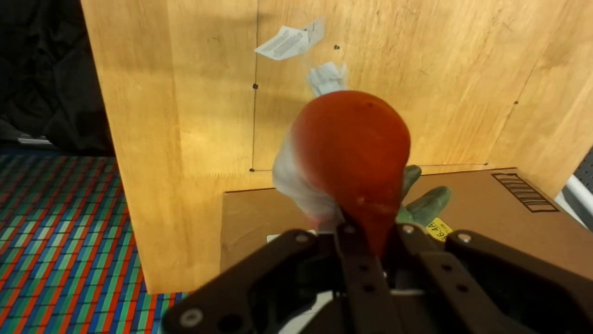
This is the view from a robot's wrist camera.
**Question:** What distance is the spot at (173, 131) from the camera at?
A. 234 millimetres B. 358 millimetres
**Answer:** B.

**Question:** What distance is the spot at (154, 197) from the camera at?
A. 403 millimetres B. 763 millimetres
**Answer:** A.

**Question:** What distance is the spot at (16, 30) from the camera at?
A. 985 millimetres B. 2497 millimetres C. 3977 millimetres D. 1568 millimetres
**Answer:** A.

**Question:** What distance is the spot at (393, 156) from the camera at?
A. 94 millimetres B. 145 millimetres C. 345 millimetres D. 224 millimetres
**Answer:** B.

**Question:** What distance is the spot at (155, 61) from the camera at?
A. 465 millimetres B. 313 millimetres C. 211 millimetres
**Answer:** B.

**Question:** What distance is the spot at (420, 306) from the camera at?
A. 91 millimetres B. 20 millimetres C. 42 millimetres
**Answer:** A.

